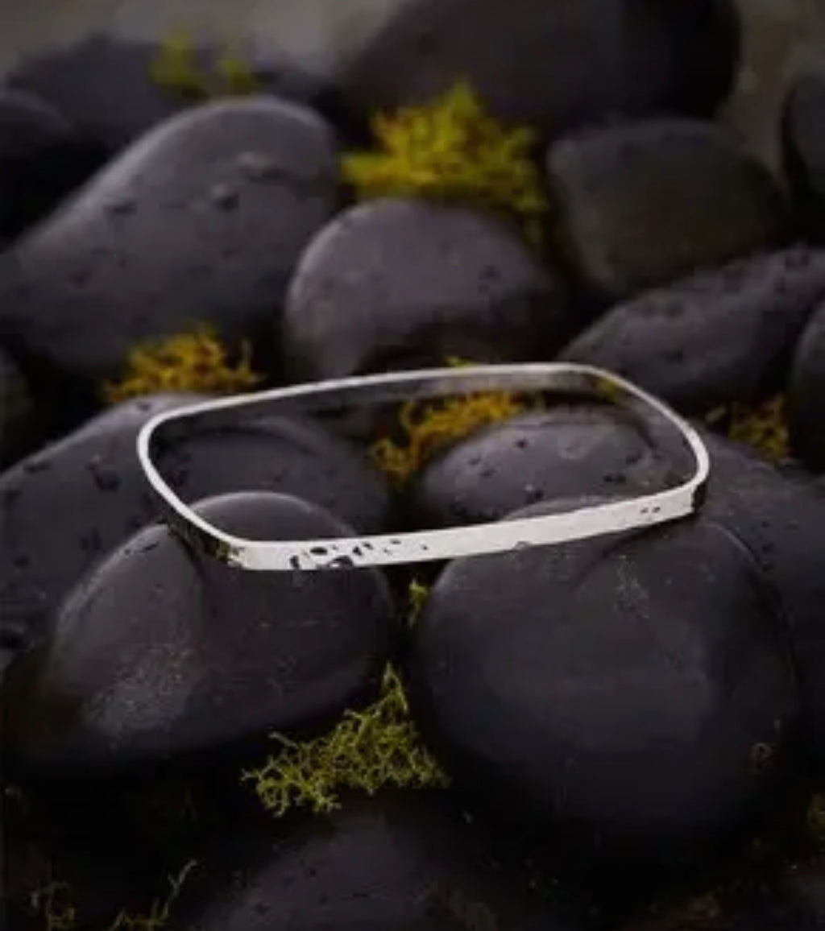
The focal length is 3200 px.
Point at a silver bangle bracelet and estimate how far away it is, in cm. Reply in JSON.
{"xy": [425, 539], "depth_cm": 35.6}
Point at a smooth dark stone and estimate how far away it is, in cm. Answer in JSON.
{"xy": [611, 694], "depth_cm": 34.9}
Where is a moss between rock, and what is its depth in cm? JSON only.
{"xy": [453, 159], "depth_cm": 48.5}
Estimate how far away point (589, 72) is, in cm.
50.7
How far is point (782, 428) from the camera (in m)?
0.426
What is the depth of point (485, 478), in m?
0.397
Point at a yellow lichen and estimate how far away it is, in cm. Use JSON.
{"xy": [349, 757], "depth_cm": 36.5}
